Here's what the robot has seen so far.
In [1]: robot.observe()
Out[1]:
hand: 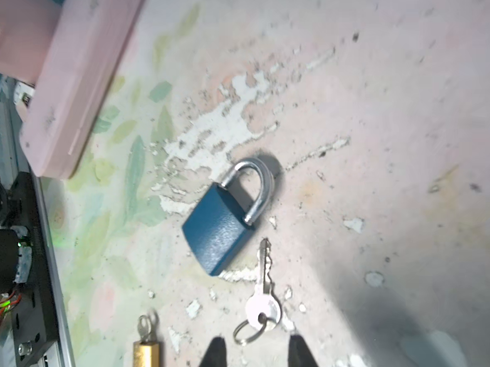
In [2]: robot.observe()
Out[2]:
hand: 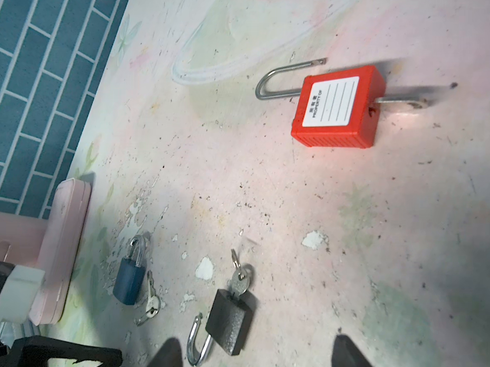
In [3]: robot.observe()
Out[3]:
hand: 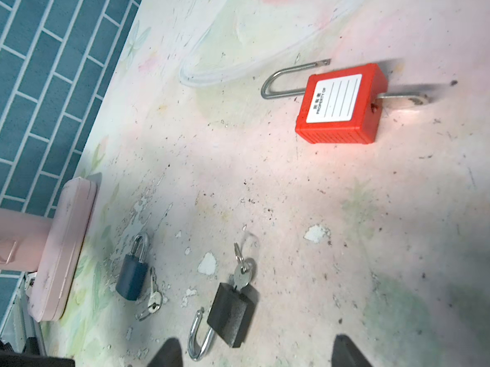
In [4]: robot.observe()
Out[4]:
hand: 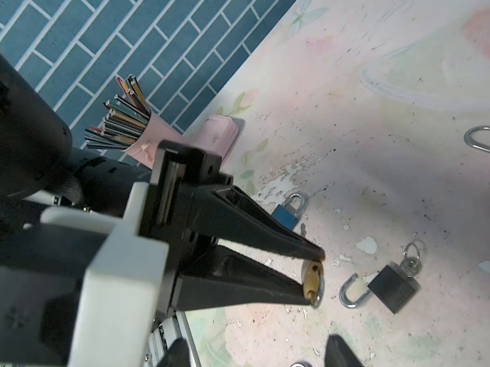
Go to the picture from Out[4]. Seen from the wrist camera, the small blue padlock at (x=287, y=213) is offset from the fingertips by 2 inches right.
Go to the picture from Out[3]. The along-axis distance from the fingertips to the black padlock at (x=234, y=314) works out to 3 inches.
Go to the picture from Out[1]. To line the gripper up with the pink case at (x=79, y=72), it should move 6 inches left and 3 inches up.
